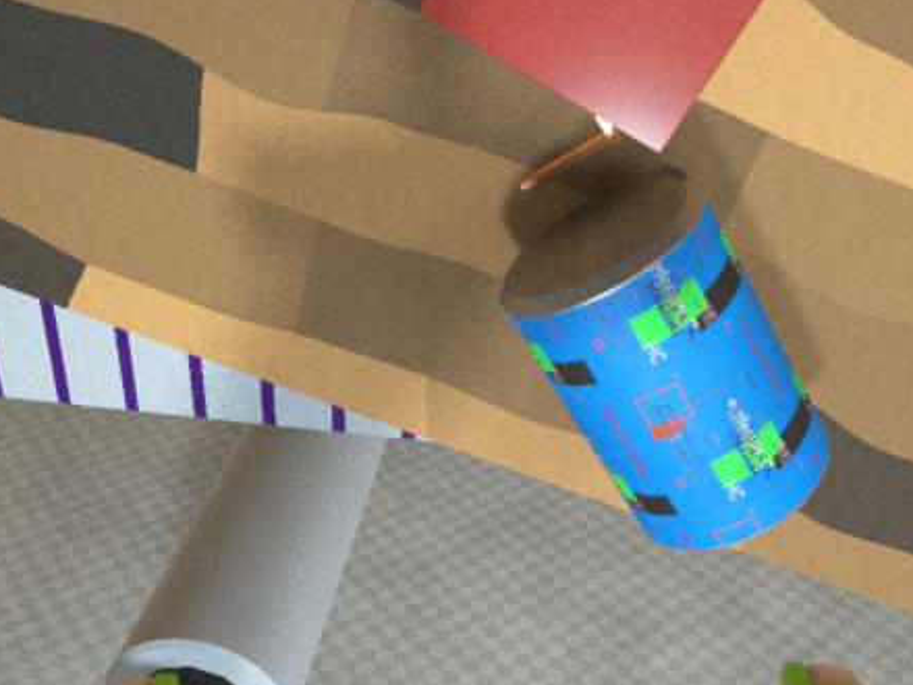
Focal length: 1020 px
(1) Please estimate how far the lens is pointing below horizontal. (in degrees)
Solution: 60
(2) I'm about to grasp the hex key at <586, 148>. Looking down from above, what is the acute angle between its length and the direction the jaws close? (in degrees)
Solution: 33
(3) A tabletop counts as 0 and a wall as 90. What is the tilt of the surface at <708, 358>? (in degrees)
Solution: 31
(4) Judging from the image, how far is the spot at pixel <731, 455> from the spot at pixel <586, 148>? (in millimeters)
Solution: 114
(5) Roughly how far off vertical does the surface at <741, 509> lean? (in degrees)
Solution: 81
